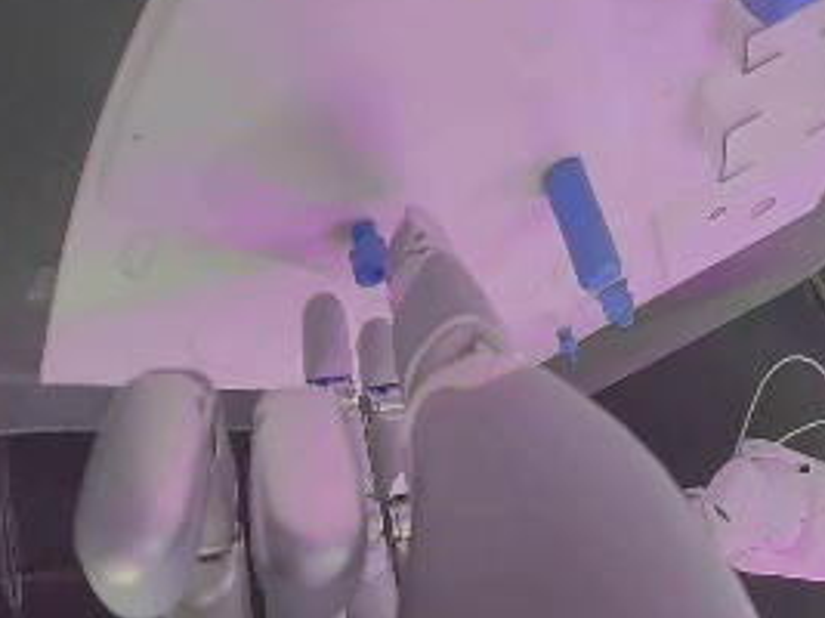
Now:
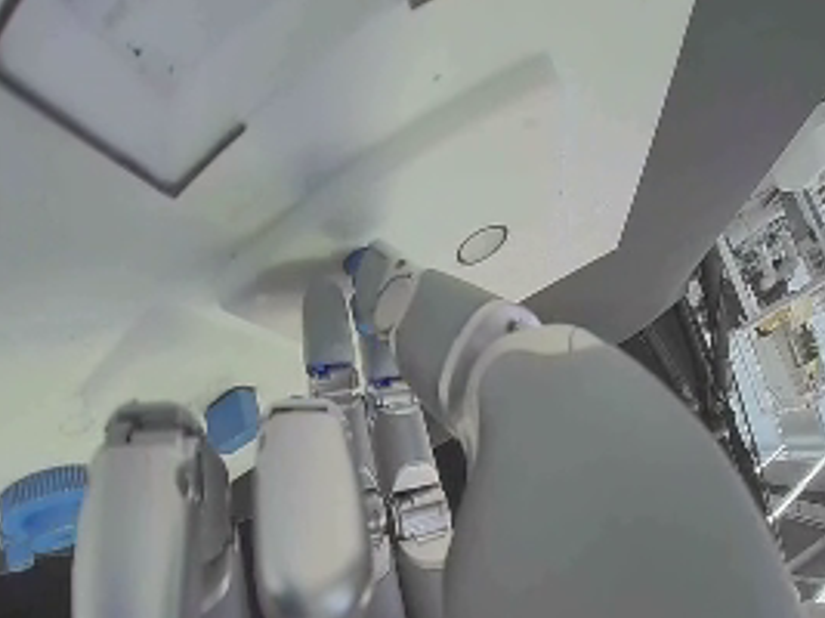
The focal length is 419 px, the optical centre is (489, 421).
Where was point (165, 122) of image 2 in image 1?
[738, 157]
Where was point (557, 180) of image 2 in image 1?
[800, 173]
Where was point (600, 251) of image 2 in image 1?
[805, 211]
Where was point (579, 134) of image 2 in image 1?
[816, 152]
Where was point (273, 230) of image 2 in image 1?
[699, 193]
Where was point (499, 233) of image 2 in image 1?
[768, 201]
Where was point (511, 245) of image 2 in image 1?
[769, 207]
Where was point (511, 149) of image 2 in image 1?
[789, 162]
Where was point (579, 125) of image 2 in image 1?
[817, 148]
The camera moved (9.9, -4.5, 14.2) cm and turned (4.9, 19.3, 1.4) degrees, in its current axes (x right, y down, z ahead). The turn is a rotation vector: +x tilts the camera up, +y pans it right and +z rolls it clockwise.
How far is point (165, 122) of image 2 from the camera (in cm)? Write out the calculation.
In image 1: (738, 157)
Lens distortion: too large to triangulate
Estimated depth ≈ 4.5 cm
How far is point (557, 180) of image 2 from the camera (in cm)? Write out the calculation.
In image 1: (800, 173)
Lens distortion: too large to triangulate
Estimated depth ≈ 15.3 cm
